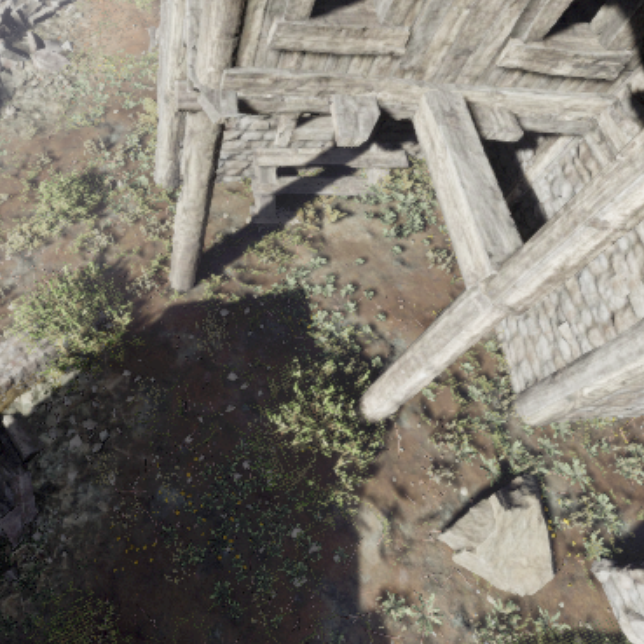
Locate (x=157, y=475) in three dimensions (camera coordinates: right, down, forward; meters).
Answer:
(-2.23, 2.01, 7.64)

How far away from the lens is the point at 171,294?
29.2ft

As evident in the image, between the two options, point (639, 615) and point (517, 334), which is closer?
point (639, 615)

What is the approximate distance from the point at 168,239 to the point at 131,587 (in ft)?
16.6

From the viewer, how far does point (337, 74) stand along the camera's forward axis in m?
5.57

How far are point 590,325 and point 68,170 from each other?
9087mm

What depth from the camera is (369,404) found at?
7.72 meters

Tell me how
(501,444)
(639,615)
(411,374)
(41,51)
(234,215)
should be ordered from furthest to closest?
(41,51), (234,215), (501,444), (639,615), (411,374)

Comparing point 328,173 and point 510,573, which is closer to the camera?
point 510,573

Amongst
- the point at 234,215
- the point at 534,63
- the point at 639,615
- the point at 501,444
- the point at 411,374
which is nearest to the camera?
the point at 534,63

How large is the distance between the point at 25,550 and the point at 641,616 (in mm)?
7323

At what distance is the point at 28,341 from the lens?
8261 mm

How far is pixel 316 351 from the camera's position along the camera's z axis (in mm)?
8635

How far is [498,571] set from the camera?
7517 millimetres

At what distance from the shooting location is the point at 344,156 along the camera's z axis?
385 inches

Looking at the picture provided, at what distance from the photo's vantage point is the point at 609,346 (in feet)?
22.7

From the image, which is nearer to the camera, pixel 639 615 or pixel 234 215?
pixel 639 615

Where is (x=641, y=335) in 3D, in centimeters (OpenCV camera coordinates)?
(332, 8, 650)

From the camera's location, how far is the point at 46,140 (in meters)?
10.4

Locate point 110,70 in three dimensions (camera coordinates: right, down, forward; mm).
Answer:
(-4836, -5746, 11588)

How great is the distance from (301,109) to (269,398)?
4031 mm

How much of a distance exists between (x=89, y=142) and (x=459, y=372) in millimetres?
8046

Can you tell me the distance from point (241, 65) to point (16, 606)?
22.8ft
